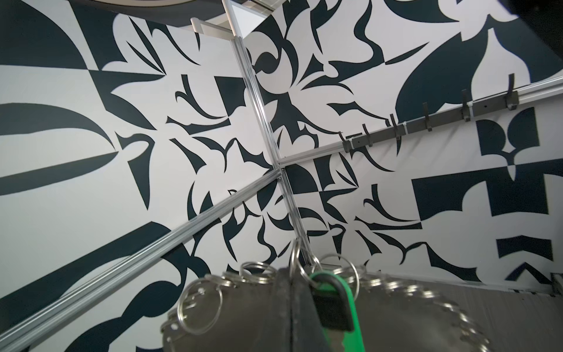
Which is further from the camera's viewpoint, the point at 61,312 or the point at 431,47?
the point at 431,47

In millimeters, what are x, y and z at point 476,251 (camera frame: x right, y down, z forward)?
(546, 226, 572)

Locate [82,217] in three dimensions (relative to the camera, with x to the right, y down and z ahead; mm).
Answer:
(-402, 90, 383)

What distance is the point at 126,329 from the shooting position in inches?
16.15

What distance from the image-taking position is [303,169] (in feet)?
2.670

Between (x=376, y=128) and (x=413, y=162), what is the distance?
14.3 cm

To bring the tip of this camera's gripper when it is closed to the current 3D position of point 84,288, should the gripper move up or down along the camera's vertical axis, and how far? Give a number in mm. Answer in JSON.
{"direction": "down", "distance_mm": 149}

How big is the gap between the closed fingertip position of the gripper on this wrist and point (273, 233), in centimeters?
73.3

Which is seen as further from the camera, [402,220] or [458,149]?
[402,220]

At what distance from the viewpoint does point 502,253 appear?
0.541 meters

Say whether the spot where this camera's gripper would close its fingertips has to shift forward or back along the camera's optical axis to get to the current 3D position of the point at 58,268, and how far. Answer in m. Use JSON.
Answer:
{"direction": "forward", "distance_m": 0.257}

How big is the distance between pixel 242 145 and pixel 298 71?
0.323 metres

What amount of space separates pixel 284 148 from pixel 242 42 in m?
0.430

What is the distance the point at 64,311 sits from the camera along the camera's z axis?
332mm

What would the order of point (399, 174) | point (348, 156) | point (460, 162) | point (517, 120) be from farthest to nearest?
point (348, 156), point (399, 174), point (460, 162), point (517, 120)

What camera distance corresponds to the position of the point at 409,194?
0.623 metres

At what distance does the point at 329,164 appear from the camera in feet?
2.438

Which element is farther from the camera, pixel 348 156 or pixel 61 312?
pixel 348 156

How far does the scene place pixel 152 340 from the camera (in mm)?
439

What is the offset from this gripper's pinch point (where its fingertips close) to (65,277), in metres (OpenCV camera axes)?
(-0.403, 0.133, 0.261)

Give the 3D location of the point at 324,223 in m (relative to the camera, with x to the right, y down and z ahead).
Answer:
(0.153, 0.217, 0.834)

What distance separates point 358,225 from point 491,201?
0.374m

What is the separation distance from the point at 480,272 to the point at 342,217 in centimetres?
41.7

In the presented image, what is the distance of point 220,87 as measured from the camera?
0.696 meters

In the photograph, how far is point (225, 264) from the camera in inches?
24.07

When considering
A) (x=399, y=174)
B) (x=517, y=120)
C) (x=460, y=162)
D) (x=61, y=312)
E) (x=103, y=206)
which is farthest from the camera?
(x=399, y=174)

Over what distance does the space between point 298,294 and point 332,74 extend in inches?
26.58
